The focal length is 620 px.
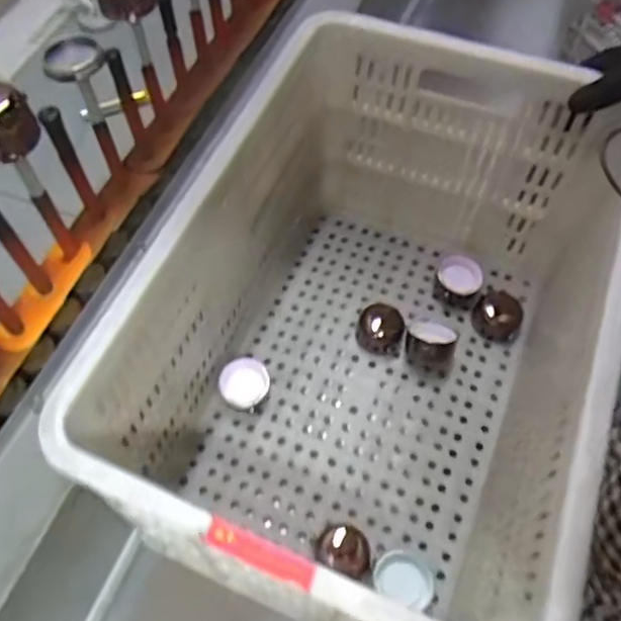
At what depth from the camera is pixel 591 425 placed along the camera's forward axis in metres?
0.428

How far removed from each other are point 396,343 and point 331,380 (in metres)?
0.091

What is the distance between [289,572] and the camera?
0.375 metres

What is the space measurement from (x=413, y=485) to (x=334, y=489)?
0.285 ft

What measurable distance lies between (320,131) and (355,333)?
0.255 m

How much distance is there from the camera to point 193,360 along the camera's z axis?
639 millimetres

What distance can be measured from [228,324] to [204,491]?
18.8cm

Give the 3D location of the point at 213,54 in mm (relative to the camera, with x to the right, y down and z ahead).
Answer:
(-130, -344, 833)

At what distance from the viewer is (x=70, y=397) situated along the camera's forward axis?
427 millimetres

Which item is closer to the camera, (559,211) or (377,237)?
(559,211)

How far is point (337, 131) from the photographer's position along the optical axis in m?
0.785

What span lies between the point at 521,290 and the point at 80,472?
63.2 centimetres

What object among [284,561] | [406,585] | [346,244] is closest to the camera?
[284,561]

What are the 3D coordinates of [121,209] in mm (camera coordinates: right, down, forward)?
(-205, -109, 666)

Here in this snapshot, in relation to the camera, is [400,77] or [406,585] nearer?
[406,585]

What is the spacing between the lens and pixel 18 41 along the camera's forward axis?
0.938m

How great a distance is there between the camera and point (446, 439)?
718mm

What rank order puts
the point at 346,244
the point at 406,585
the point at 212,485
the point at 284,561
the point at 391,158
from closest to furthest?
the point at 284,561 < the point at 406,585 < the point at 212,485 < the point at 391,158 < the point at 346,244

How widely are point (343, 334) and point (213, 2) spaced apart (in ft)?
1.487

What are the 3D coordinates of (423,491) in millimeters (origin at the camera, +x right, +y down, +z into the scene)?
(123, 198, 690)

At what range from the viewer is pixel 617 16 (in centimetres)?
200.5

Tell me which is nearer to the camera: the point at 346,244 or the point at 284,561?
the point at 284,561

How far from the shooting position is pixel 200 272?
1.893 ft
